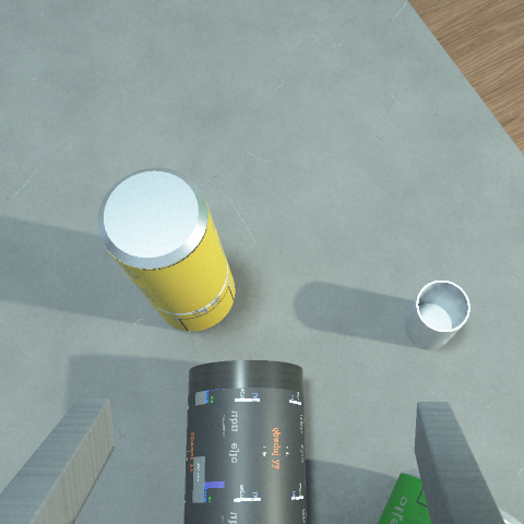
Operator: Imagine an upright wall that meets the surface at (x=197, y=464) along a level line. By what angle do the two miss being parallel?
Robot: 43 deg
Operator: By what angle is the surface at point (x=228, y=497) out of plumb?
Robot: 80 deg
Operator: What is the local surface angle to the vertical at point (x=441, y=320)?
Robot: 90 deg
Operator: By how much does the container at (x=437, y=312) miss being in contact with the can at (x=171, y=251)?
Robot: 11.3 centimeters
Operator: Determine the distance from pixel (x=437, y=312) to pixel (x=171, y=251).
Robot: 19.7 centimeters
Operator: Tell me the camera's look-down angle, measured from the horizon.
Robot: 70 deg
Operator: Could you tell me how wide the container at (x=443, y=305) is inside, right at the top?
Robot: 2.9 centimeters
